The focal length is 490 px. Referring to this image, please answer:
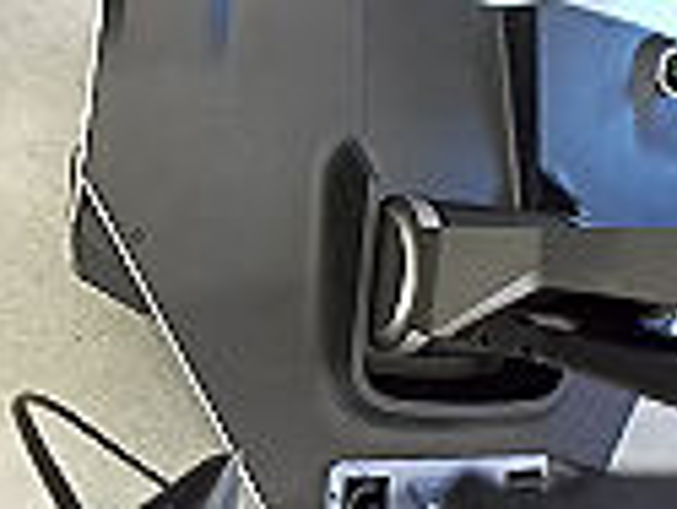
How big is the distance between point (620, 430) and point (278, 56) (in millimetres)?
484

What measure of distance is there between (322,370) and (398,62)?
12.39 inches

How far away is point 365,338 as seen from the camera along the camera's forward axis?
387 millimetres

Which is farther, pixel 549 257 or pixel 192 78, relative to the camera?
pixel 192 78

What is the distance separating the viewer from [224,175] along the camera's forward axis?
39.6 centimetres

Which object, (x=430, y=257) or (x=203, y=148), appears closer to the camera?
(x=430, y=257)

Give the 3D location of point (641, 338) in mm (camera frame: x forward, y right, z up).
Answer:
(242, 143, -40)

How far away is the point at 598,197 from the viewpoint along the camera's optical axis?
0.525m

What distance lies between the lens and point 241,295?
38.9 centimetres

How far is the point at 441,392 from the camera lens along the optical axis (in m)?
0.436

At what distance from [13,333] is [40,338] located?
1.40 inches

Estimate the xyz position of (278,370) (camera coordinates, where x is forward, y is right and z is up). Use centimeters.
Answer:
(39.3, -4.8, -9.4)

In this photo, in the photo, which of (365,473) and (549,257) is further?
(365,473)

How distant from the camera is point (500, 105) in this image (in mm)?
532

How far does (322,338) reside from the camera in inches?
15.97

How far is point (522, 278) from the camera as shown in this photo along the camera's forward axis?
279mm

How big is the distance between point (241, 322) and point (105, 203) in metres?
0.139

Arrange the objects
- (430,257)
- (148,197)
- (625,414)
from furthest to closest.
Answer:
(625,414) > (148,197) > (430,257)

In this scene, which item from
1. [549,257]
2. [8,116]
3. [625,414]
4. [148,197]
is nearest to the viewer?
[549,257]

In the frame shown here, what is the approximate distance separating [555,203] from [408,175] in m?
0.150

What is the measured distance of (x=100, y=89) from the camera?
1.212 feet

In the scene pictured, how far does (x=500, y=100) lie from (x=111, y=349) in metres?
0.584

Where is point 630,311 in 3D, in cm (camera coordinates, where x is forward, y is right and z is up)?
(26.8, 15.3, -3.0)
